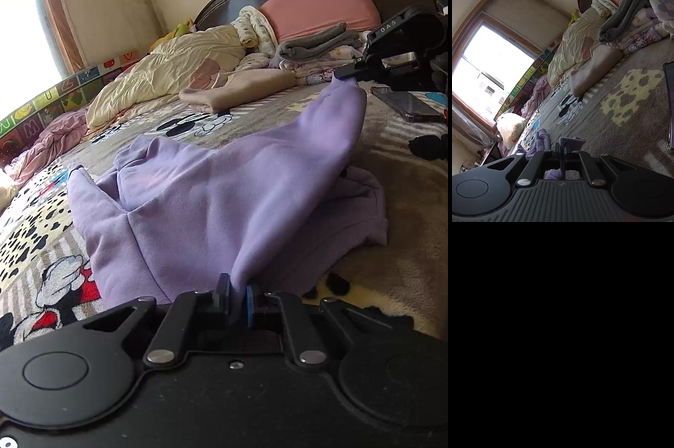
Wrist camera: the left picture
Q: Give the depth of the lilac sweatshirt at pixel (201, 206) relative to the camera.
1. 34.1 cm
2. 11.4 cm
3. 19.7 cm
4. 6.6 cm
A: 3
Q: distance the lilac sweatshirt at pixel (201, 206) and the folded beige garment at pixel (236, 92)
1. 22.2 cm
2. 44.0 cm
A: 2
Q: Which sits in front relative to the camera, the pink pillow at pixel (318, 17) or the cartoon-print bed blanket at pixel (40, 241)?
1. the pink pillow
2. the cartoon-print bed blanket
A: 2
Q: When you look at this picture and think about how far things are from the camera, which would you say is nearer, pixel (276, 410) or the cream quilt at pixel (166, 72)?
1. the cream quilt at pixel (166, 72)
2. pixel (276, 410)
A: 2
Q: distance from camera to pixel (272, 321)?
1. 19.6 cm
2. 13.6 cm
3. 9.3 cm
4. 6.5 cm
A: 3
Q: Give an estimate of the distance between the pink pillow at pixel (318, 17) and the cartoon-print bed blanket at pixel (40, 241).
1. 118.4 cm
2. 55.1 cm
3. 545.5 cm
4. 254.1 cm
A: 1
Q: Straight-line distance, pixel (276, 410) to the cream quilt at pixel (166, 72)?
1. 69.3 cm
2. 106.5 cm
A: 2
